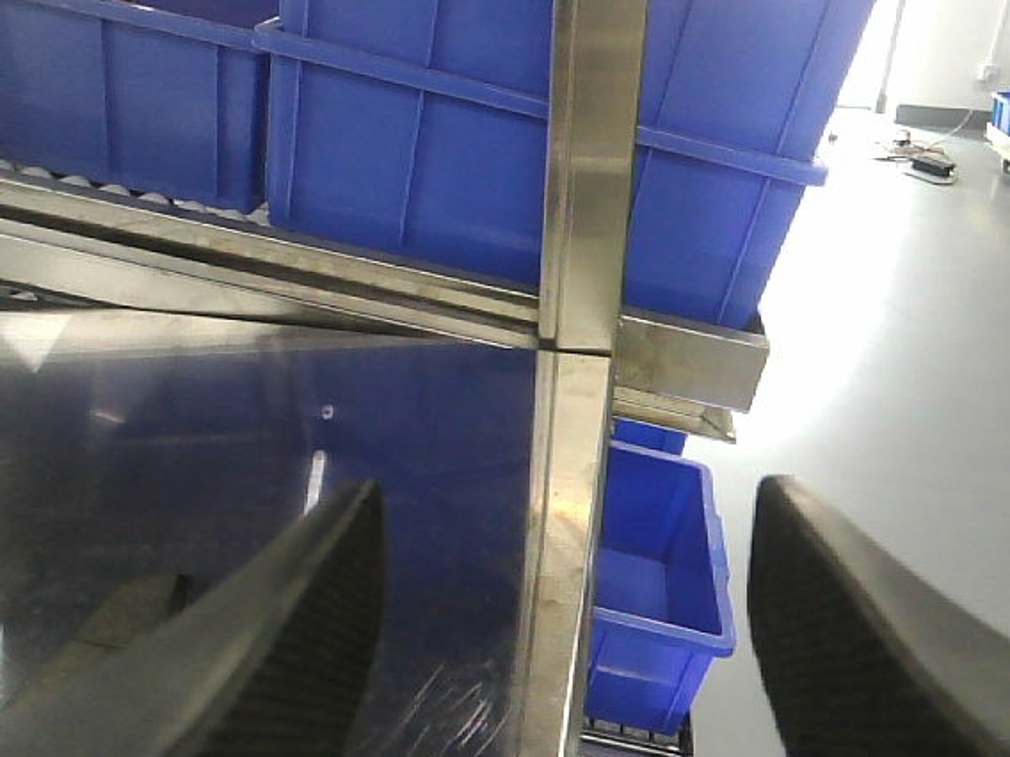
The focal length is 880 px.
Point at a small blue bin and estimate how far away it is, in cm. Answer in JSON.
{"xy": [681, 610], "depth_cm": 125.4}
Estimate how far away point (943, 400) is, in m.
2.470
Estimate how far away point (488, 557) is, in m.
0.489
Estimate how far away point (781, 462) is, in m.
2.188
